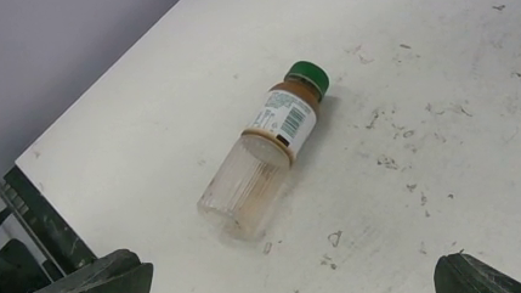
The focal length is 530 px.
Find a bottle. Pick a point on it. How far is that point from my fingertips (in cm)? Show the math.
Where the fingertips would meet: at (290, 261), depth ≈ 14.9 cm
Bottle: at (238, 197), depth ≈ 46.7 cm
Ahead = object depth − fingertip depth = 46.7 − 14.9 = 31.8 cm
Right of the fingertips ≈ -5.2 cm
Down from the fingertips ≈ -1.7 cm
Distance = √(ahead² + right² + down²) = √(31.8² + (-5.2)² + (-1.7)²) = 32.3 cm
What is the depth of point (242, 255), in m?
0.450
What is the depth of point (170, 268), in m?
0.475
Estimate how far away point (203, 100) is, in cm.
59.9
